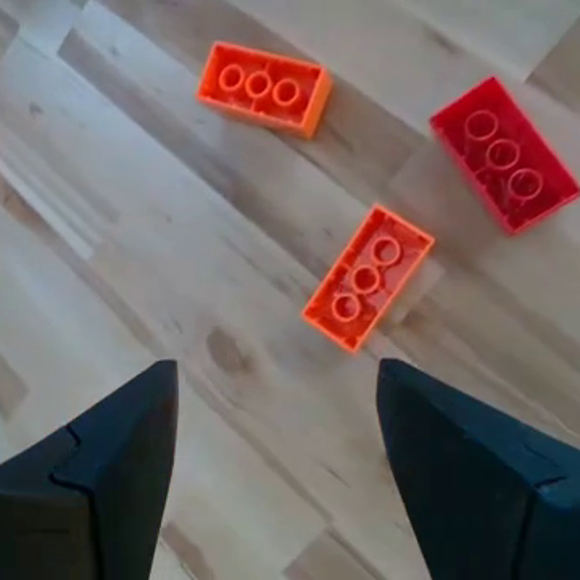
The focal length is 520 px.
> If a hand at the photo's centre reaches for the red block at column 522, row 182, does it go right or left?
Right.
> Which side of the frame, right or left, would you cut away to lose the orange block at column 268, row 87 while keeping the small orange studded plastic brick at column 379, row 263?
Left.
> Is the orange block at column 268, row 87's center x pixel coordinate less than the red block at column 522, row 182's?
Yes.
